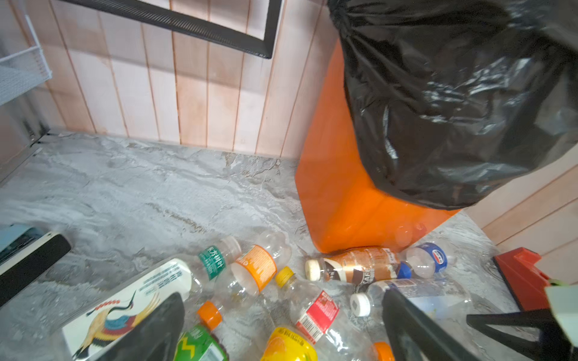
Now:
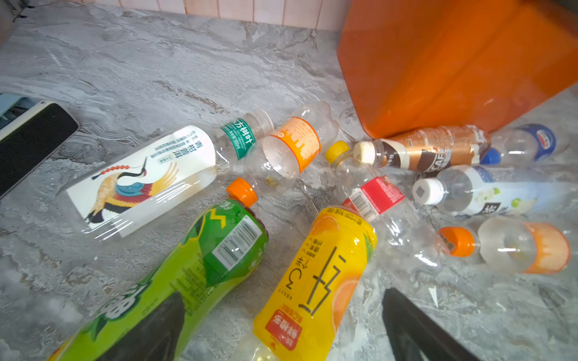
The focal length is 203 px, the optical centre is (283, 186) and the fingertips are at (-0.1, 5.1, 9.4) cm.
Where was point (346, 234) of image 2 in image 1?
[291, 355]
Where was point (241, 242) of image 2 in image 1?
out of view
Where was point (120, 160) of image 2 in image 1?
[113, 295]
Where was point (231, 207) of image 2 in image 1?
[199, 335]
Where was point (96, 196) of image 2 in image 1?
[87, 332]
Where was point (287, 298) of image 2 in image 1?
out of view
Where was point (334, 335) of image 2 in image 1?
out of view
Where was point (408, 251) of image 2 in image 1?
out of view
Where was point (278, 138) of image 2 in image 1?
[243, 266]
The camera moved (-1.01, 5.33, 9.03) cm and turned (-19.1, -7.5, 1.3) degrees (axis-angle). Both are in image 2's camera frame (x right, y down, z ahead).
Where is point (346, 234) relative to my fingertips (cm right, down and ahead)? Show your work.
In image 1: (291, 355)
Lens distortion: small, but non-square pixels can throw off triangulation
Depth by eye ≈ 17.8 cm
Right of the camera ≈ 5.6 cm
Down from the camera ≈ 3.9 cm
Offset = (right, down, depth) − fingertips = (5.6, 3.9, 17.8) − (-0.1, 5.1, 9.4) = (5.7, -1.2, 8.4) cm
Would the fingertips close on that exact spot? no
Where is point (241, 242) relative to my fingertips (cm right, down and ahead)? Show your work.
In image 1: out of view, so can't triangulate
Depth by eye ≈ 16.0 cm
Right of the camera ≈ -3.3 cm
Down from the camera ≈ 4.2 cm
Offset = (right, down, depth) − fingertips = (-3.3, 4.2, 16.0) − (-0.1, 5.1, 9.4) = (-3.2, -0.9, 6.6) cm
Would the fingertips close on that exact spot? no
